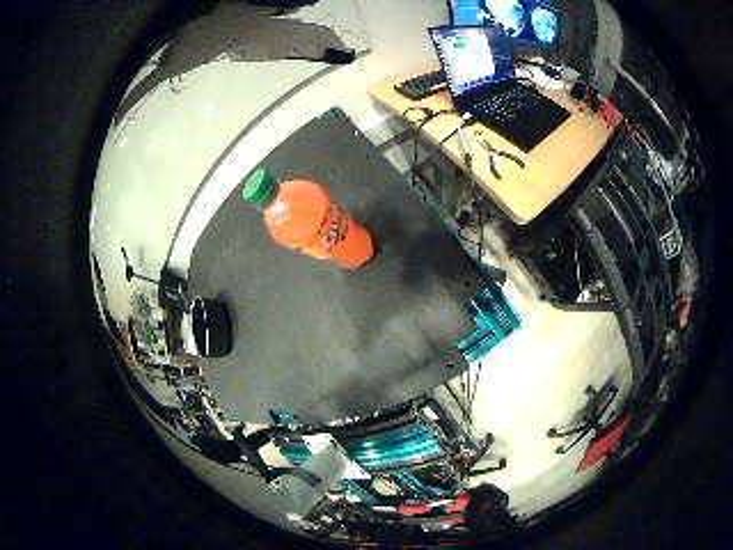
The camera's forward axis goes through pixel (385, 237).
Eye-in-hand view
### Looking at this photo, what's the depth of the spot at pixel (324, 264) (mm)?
328 mm

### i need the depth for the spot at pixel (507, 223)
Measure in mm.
1030 mm

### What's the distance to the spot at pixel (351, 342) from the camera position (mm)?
262 mm

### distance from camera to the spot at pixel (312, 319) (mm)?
292 mm

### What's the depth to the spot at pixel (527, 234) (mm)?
689 mm

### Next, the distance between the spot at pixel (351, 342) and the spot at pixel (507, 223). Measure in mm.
1136 mm

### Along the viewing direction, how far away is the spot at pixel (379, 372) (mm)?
235 mm

